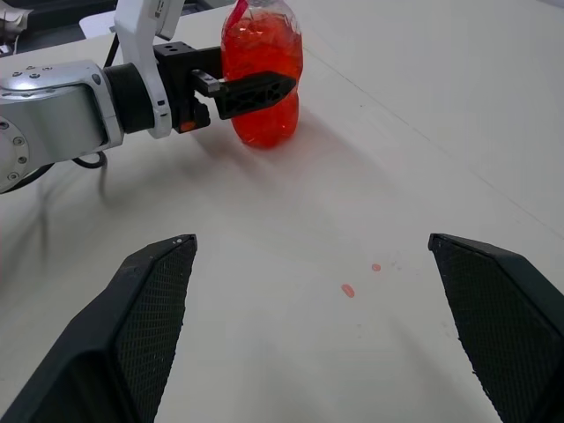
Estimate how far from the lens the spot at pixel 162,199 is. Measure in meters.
About 0.298m
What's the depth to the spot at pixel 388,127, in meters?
About 0.362m
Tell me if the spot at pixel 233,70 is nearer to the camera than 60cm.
Yep
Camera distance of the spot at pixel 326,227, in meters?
About 0.273m
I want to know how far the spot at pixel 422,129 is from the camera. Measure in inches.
About 14.1in
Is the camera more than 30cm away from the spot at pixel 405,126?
Yep
